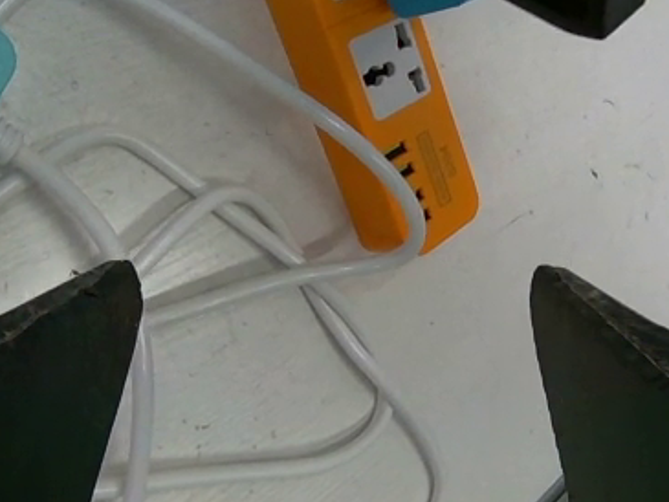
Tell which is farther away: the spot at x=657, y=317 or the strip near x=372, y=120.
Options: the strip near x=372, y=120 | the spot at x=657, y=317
the spot at x=657, y=317
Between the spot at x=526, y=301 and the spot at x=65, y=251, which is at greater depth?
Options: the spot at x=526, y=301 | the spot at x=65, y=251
the spot at x=526, y=301
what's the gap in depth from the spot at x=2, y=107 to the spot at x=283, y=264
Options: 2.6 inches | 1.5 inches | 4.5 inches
2.6 inches
